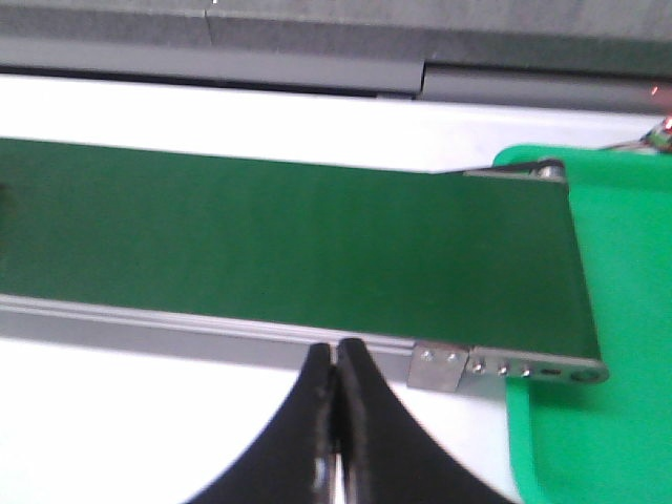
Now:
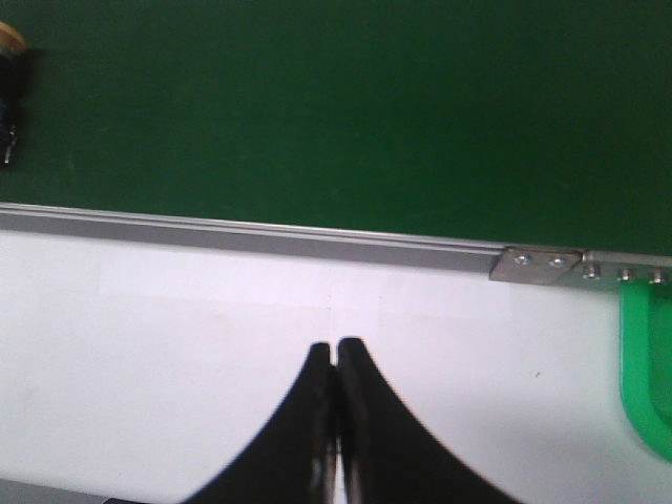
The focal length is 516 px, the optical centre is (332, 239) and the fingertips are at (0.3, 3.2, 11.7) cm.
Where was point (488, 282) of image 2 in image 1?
[408, 390]
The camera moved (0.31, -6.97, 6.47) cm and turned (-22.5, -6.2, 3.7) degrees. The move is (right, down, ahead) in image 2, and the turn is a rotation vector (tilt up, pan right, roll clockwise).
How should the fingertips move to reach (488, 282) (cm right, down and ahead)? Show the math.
Match in image 1: (408, 390)
Lens distortion: small
Without the rotation = (408, 390) rotated by (22.5, 6.2, -3.7) degrees = (466, 177)
Shift in y = 177 − 282 = -105 px
Pixels from centre = 177 − 239 = -62 px
Depth = (focal length × move down − pixels from centre × move ahead) ÷ shift = (516 × (-6.97) − (-62) × 6.47) ÷ (-105) = (-3596.52 − (-401.14)) ÷ (-105) = -3195.38 ÷ (-105) = 30.4 cm
Right of the camera = (x − centre x) × depth ÷ focal length = (488 − 332) × 30.4 ÷ 516 = 9.2 cm
Down from the camera = (y − centre y) × depth ÷ focal length = (282 − 239) × 30.4 ÷ 516 = 2.5 cm
From the fingertips = (right, down, depth) − fingertips = (9.2, 2.5, 30.4) − (0.3, 3.2, 11.7) = (8.9, -0.7, 18.7) cm
Between the fingers? no
